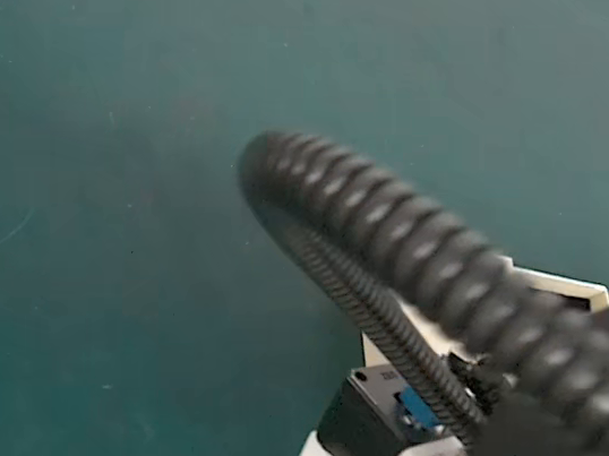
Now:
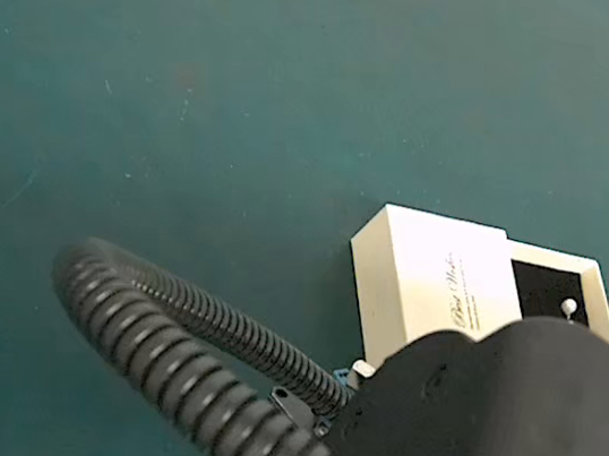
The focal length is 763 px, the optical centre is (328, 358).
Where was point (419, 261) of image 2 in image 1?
hidden
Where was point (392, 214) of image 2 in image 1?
hidden
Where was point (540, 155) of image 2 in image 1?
[551, 176]
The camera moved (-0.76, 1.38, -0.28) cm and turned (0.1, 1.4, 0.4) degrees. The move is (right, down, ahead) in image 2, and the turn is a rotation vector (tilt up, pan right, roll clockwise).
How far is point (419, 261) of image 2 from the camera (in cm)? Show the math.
Same point in image 1: hidden, so can't triangulate
Depth by eye ≈ 35.7 cm
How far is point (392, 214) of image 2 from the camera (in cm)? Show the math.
Same point in image 1: hidden, so can't triangulate
Depth by eye ≈ 36.1 cm
